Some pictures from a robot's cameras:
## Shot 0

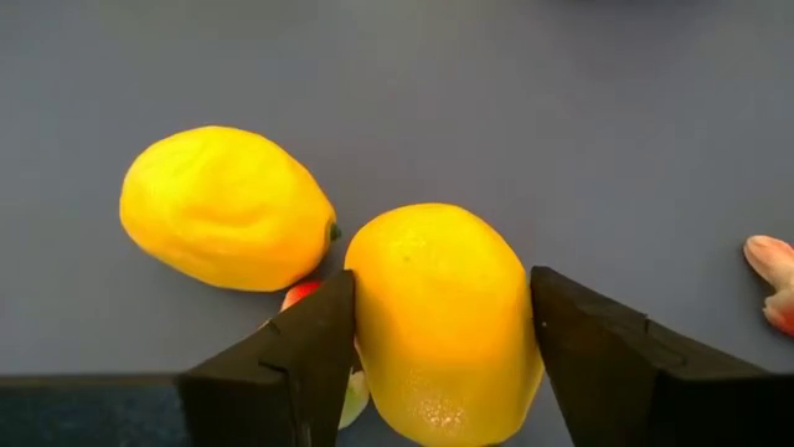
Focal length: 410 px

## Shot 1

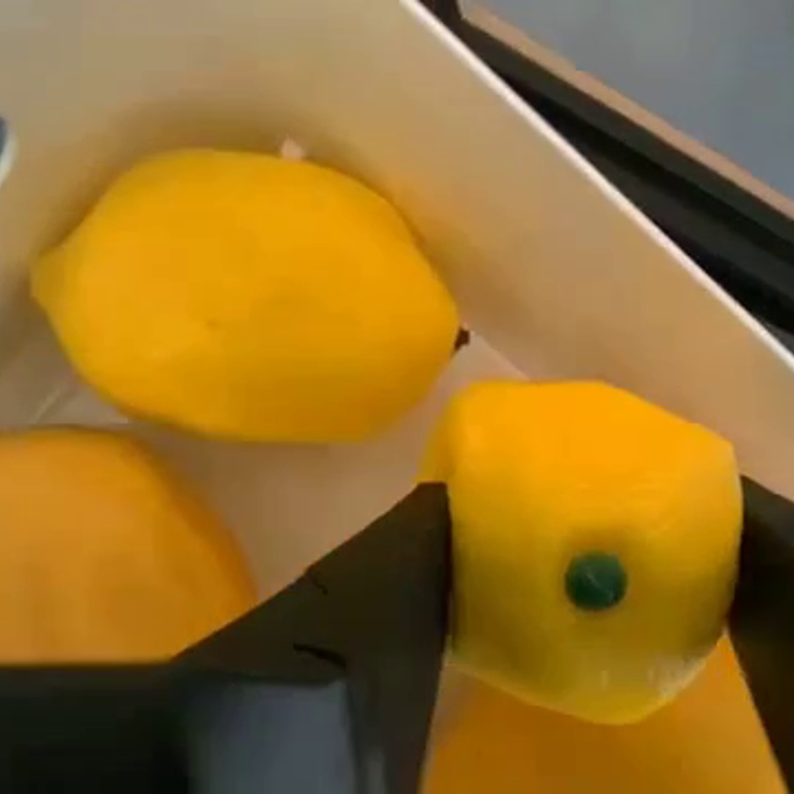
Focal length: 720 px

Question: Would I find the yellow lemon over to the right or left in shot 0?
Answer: left

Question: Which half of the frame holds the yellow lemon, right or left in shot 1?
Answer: right

